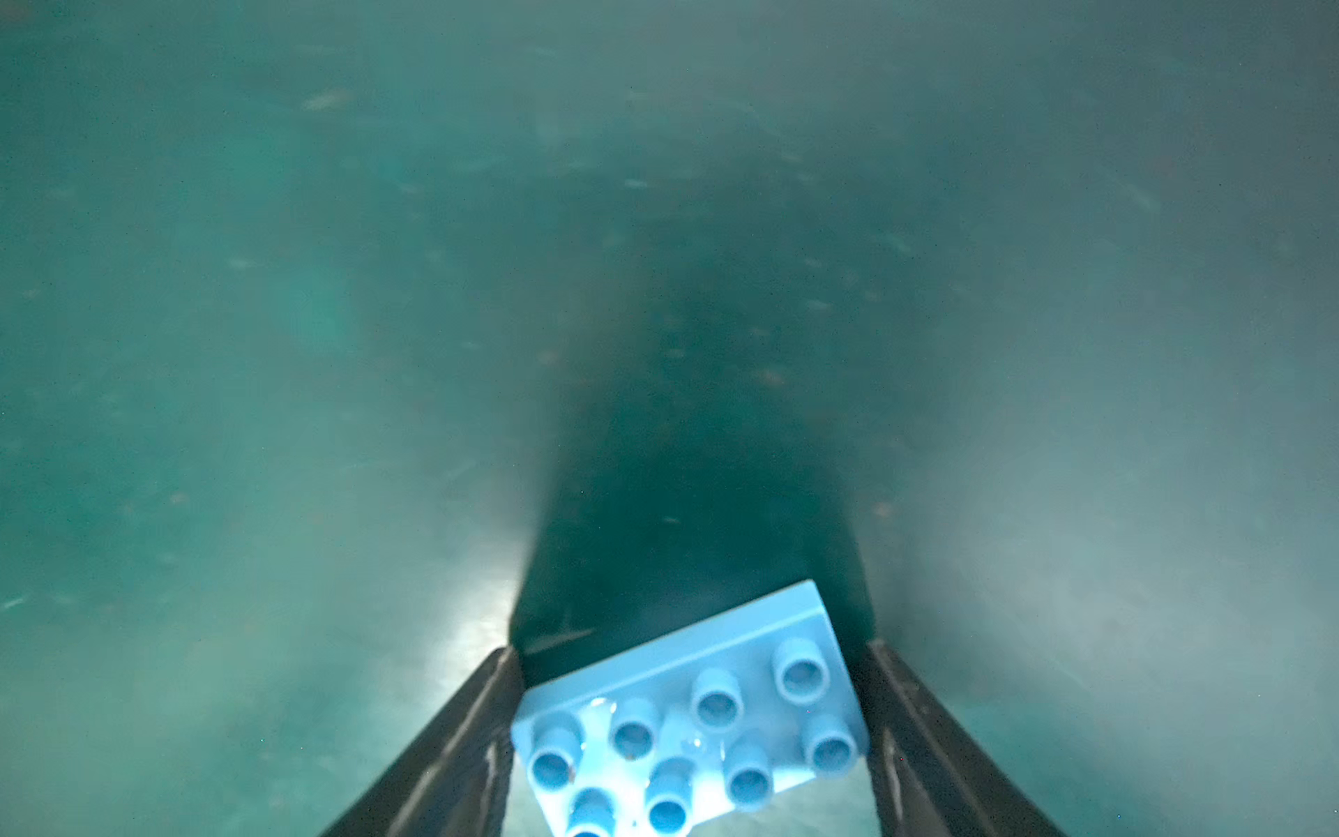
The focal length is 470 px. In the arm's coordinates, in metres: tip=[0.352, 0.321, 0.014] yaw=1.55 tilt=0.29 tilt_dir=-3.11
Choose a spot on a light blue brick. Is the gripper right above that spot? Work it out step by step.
Light blue brick: pixel (695, 716)
Going straight down, the gripper lands at: (677, 681)
Offset right in the picture ≈ 0.003 m
Offset up in the picture ≈ 0.009 m, after correcting for the viewing angle (in raw pixels, the point is below the landing spot)
Picture right, in the arm's axes = (cos(yaw), sin(yaw)) = (cos(1.55), sin(1.55)) = (0.021, 1.000)
Picture up, in the arm's axes = (-sin(yaw), cos(yaw)) = (-1.000, 0.021)
Move = offset right * picture right + offset up * picture up = 0.003 * (0.021, 1.000) + 0.009 * (-1.000, 0.021) = (-0.009, 0.003) m
Goal = tip + move = (0.352, 0.321) + (-0.009, 0.003) = (0.343, 0.324) m
Length of the move = sqrt((-0.009)^2 + 0.003^2) = 0.009 m
Lined up (within 0.02 m)? 0.009 < 0.02, so yes
